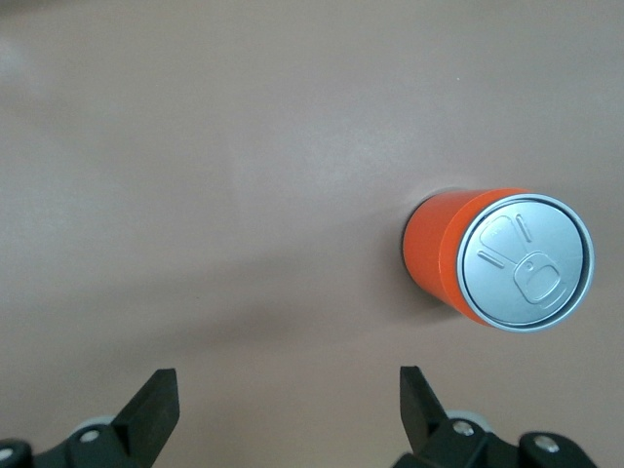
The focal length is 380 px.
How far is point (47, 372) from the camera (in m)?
0.63
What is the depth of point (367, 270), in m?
0.64
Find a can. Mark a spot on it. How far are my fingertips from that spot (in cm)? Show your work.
Where the fingertips would meet: pixel (289, 372), depth ≈ 16.4 cm
Can: pixel (505, 255), depth ≈ 44.2 cm
Ahead = object depth − fingertip depth = 44.2 − 16.4 = 27.8 cm
Right of the fingertips ≈ 23.6 cm
Down from the fingertips ≈ -3.6 cm
Total distance = √(ahead² + right² + down²) = √(27.8² + 23.6² + (-3.6)²) = 36.6 cm
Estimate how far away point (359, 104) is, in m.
0.61
